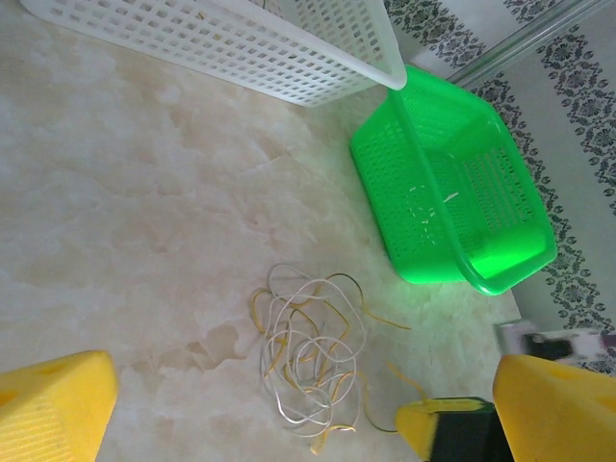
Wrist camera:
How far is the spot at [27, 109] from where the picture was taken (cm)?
23.1

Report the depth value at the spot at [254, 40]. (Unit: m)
0.285

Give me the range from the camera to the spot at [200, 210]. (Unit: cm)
29.1

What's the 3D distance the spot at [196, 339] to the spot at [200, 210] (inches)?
3.8

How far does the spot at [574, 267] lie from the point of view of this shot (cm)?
66.0

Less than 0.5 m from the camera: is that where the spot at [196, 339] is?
yes

